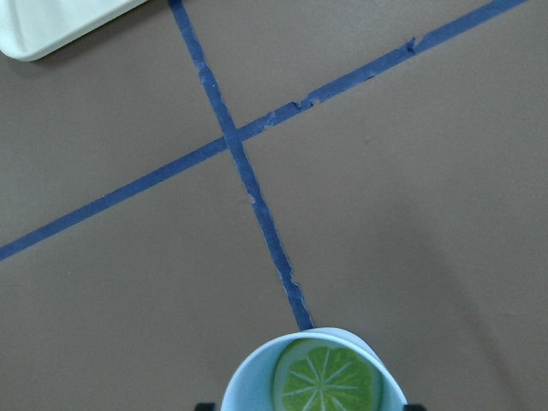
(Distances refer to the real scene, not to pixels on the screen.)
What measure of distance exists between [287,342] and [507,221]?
0.470 feet

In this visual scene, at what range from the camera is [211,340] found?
25.7cm

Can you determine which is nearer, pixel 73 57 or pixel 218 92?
pixel 218 92

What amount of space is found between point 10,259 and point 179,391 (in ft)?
0.554

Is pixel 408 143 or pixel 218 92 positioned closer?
pixel 408 143

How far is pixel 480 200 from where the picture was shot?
0.228 metres

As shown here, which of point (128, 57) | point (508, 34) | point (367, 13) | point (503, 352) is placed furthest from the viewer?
point (128, 57)

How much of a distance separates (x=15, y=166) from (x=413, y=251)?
0.305 meters

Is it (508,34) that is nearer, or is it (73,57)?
(508,34)

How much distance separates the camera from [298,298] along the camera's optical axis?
9.70 inches

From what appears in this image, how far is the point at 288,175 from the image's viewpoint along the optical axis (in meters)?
0.259

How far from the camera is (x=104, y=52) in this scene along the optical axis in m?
0.308

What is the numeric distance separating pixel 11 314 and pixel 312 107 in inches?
10.62

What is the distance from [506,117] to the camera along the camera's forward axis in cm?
23.1

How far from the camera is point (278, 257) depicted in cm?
25.3

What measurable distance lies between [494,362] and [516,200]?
91 millimetres

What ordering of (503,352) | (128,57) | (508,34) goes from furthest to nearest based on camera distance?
1. (128,57)
2. (508,34)
3. (503,352)

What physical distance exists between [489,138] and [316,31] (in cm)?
13.0

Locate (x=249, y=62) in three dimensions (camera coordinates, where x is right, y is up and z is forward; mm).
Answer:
(-18, 99, 277)

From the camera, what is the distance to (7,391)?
28.9 centimetres

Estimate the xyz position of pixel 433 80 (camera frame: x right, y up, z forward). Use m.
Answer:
(0.098, 0.077, 0.244)

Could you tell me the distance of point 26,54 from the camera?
316 mm

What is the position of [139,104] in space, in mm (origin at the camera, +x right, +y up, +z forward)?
(-100, 74, 294)
